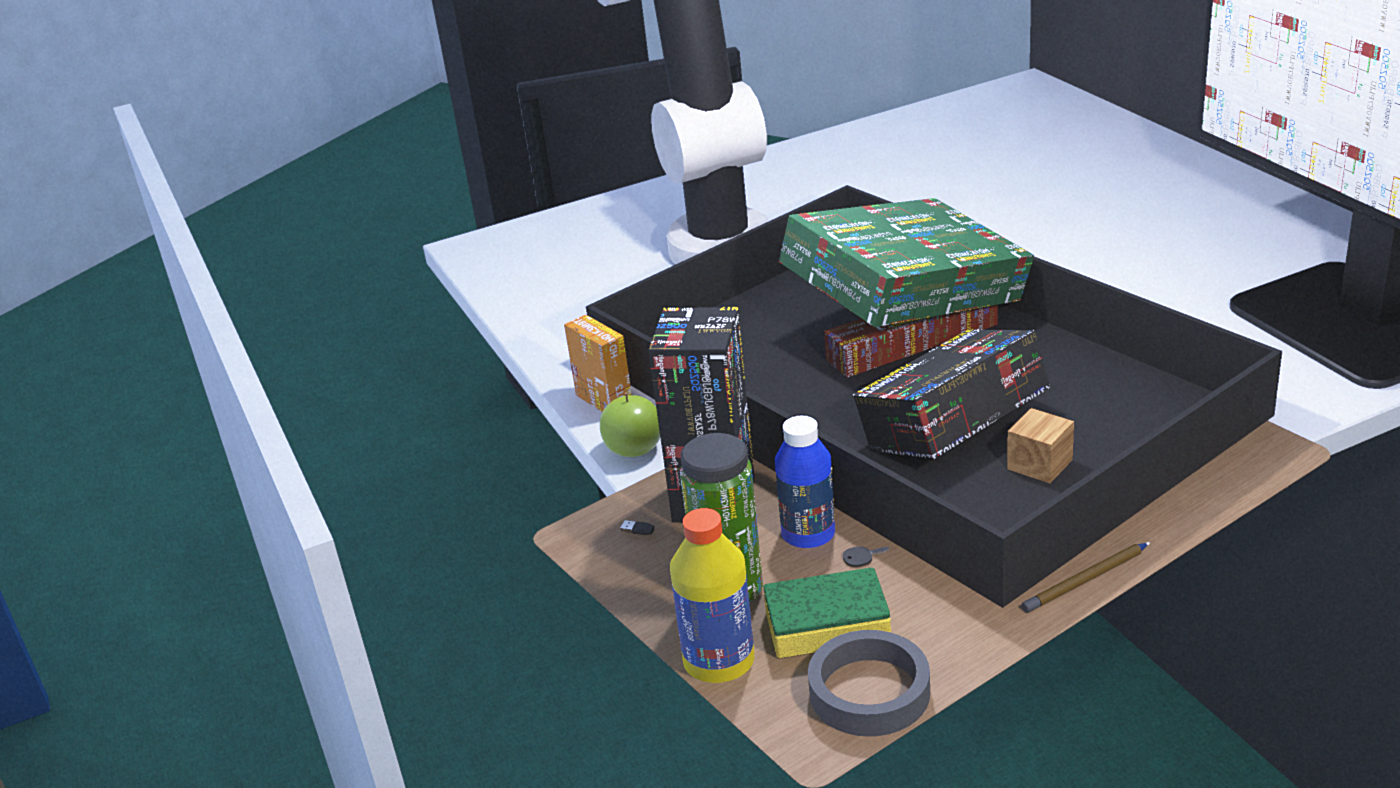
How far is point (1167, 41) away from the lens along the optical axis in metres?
2.024

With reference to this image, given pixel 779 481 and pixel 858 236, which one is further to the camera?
pixel 858 236

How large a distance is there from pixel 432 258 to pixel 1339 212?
1139 millimetres

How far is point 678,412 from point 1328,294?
0.775m

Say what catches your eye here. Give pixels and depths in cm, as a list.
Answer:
- box (951, 392): 142.5 cm
- bottle (711, 601): 119.3 cm

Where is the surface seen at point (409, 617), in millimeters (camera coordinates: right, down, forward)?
(-548, 422, 2831)

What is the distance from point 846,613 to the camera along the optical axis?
1.250m

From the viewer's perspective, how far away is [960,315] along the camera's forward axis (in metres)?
1.642

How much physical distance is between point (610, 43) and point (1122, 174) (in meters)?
1.404

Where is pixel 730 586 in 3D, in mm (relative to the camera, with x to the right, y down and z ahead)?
(24, 153, 1192)

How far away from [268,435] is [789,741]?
46.4 centimetres

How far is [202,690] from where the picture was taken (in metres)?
2.716

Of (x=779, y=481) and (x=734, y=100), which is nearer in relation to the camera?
(x=779, y=481)

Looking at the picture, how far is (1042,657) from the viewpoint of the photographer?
2573mm

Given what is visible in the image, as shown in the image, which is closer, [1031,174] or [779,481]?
[779,481]

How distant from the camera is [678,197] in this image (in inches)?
80.64

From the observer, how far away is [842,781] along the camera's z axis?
7.815 ft

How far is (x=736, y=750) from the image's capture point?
246.1 cm
